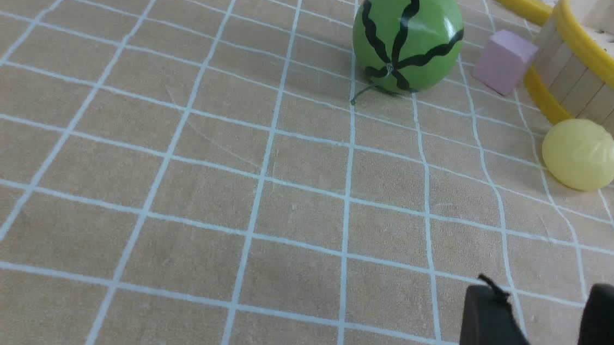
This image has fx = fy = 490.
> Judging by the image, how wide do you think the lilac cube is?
0.039 m
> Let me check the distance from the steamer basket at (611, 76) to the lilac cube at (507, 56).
0.077 m
